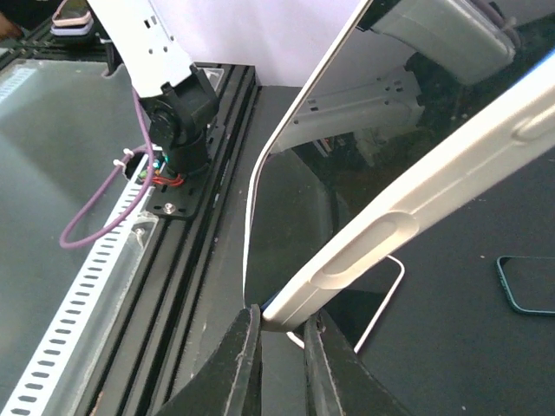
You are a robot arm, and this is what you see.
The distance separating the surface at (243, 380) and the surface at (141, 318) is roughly 14.1 inches.
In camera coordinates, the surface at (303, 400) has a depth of 12.7 inches.
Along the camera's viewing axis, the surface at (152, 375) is 13.4 inches out.
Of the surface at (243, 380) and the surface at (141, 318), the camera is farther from the surface at (141, 318).
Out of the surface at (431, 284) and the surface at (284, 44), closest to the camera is the surface at (431, 284).
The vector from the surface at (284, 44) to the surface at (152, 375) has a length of 24.0 inches.
